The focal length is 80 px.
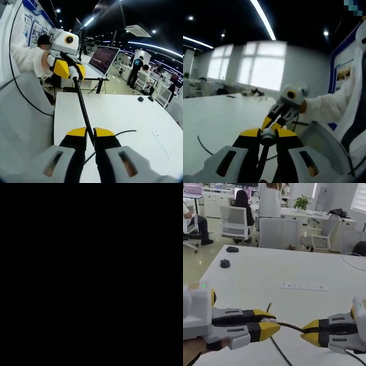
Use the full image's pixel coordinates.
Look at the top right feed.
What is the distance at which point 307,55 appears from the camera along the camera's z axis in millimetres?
2290

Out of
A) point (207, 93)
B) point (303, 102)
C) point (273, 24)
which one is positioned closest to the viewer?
point (303, 102)

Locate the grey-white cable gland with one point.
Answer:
(267,134)

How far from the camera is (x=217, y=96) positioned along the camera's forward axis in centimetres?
106.0

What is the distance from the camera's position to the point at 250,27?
2.061 m

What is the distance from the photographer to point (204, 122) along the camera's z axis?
0.377m

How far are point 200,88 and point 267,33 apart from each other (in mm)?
3116

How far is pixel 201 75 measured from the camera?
3.124 m

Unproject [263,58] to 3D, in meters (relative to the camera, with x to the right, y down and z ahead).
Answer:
(-0.340, -1.122, 2.569)

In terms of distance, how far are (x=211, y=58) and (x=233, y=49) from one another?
148.5cm

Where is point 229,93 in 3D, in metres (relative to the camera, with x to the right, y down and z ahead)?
(-1.486, 0.068, 2.371)

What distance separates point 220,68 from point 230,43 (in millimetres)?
1219

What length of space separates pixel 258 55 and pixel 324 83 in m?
2.389

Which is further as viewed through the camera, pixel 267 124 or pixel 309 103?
pixel 309 103

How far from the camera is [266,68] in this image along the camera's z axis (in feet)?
8.442

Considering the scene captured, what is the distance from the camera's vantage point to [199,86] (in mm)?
1920

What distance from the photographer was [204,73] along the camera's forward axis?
10.074ft

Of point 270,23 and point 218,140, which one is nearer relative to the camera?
point 218,140
